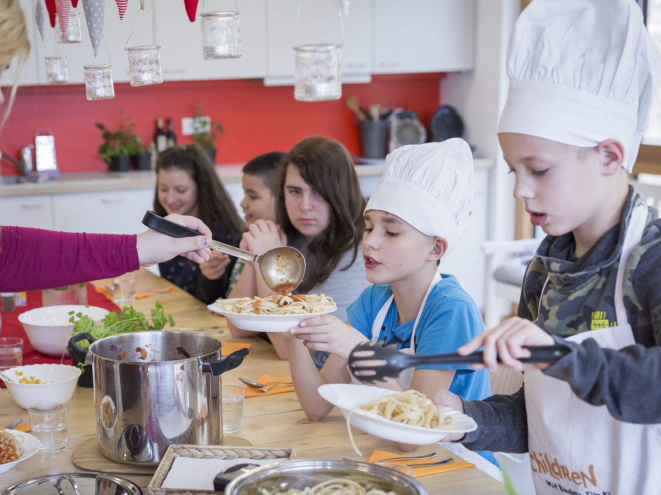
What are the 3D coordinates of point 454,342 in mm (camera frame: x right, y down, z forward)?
(283, 216, 1696)

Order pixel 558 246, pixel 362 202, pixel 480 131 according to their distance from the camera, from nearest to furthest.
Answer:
1. pixel 558 246
2. pixel 362 202
3. pixel 480 131

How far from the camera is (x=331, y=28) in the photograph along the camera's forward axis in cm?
504

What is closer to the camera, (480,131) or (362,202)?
(362,202)

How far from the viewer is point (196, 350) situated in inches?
61.0

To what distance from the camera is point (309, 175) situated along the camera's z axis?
2489mm

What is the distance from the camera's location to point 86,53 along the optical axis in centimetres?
467

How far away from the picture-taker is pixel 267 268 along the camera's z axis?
208 centimetres

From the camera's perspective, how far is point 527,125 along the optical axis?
4.00ft

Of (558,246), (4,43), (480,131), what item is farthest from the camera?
(480,131)

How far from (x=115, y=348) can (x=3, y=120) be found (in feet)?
1.76

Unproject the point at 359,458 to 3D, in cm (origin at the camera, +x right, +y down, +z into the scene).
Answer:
(6, 41, 143)

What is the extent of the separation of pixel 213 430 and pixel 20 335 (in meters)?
1.23

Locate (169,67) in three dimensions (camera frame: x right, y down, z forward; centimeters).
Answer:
(-104, -117, 478)

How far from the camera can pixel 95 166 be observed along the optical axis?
5121mm

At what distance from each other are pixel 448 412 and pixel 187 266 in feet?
8.21

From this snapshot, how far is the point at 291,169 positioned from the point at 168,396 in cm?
134

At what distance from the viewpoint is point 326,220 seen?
8.36 ft

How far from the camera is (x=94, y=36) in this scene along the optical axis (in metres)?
1.80

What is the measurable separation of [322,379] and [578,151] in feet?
2.67

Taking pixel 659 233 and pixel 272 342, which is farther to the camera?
pixel 272 342

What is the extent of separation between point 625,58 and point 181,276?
8.90ft
